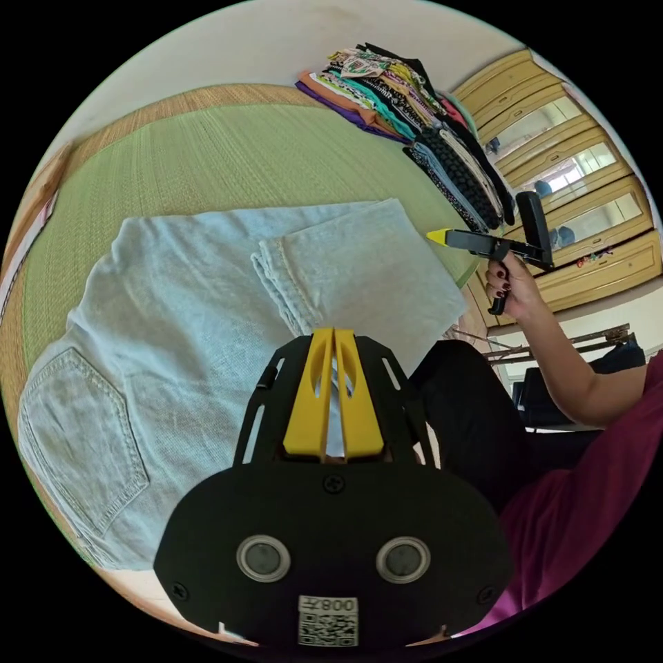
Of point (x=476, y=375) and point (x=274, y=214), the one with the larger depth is point (x=476, y=375).
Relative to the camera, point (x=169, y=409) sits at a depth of 0.164 meters.
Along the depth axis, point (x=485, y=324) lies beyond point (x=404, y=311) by 1.678 meters.
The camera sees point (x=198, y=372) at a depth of 0.188 meters.
